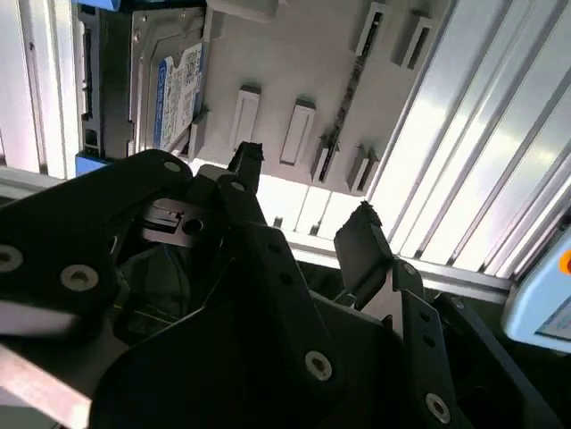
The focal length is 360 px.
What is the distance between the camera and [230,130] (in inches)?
12.33

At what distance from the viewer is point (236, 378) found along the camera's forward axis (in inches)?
2.52

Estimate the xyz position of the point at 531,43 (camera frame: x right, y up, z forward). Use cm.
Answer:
(19.7, 13.5, 27.9)

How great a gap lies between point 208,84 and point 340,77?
4.28 inches

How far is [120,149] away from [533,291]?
16.28 inches

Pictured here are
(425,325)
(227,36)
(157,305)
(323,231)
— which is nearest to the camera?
(425,325)

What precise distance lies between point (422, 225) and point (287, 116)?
0.184m

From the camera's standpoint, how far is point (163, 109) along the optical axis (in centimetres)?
20.1

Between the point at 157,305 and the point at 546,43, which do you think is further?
the point at 157,305

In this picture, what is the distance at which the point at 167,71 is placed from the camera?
191 millimetres

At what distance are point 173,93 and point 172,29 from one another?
1.56 inches

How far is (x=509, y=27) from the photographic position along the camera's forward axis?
273 mm

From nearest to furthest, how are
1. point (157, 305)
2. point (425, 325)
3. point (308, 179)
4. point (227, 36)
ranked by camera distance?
point (425, 325) → point (227, 36) → point (308, 179) → point (157, 305)

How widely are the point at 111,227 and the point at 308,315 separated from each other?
0.046m

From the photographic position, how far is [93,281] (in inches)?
2.42

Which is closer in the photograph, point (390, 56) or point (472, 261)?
point (390, 56)

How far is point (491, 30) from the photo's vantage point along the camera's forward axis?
275 millimetres

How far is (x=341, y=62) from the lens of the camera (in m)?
0.282

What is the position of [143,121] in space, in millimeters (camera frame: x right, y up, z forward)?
(-69, 45, 173)

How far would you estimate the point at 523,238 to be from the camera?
0.374 metres

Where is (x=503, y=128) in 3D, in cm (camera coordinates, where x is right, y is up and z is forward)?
(19.7, 7.6, 31.4)

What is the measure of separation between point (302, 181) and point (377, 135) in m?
0.081

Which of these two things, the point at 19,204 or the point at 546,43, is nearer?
the point at 19,204
